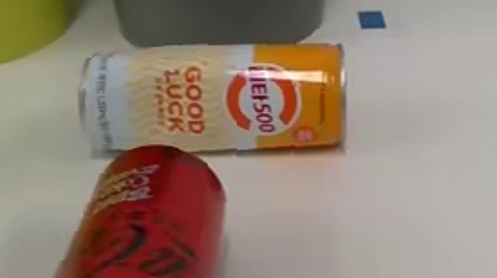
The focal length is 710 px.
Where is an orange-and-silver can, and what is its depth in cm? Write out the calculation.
Pixel: (288, 96)
Edges: (80, 102), (343, 95)
Apparent span = sqrt((343 - 80)^2 + (102 - 95)^2) = 263 px
Real span ≈ 13.0 cm
Distance from the camera = focal length * real span / apparent span = 710 * 13.0 / 263 = 35.1 cm
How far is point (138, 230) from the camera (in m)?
0.229
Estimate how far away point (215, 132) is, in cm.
35.7
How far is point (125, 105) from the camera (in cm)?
35.2
